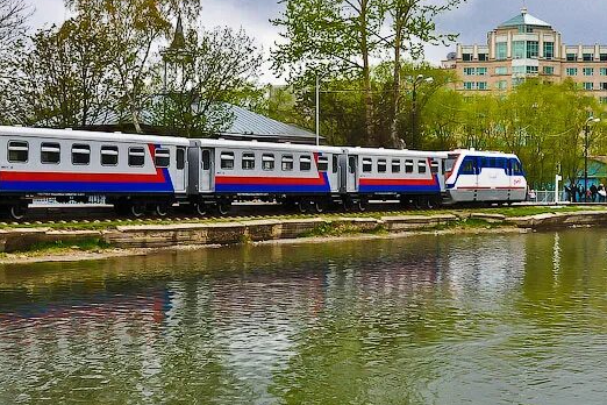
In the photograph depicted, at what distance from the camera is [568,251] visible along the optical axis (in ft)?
99.9

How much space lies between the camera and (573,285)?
803 inches

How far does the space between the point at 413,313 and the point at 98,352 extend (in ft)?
19.3

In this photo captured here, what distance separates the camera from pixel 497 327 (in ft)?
48.0

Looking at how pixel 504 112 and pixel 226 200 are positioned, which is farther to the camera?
pixel 504 112

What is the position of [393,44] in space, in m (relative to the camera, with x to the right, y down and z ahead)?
(5.25, -9.19, 52.95)

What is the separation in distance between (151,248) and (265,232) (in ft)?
16.8

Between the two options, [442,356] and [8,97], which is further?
[8,97]

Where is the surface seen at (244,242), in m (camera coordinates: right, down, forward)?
(-1.92, 1.31, 30.29)

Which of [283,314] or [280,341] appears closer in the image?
[280,341]

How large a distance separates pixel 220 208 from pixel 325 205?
287 inches

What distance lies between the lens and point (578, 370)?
11486mm

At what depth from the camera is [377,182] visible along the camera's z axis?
4462 centimetres

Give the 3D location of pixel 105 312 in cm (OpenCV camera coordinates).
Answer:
(-340, 188, 1605)

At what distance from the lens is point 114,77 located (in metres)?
48.5

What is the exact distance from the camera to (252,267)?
2374cm

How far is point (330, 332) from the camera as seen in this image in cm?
1424

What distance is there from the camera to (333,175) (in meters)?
42.3

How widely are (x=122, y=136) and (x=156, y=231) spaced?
6.42 metres

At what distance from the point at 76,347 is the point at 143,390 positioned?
8.99 feet

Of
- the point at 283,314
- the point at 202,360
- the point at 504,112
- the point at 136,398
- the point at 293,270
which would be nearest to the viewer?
the point at 136,398

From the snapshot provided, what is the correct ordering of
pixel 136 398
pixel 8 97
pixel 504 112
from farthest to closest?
pixel 504 112 > pixel 8 97 > pixel 136 398

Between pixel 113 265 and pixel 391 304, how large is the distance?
896 cm
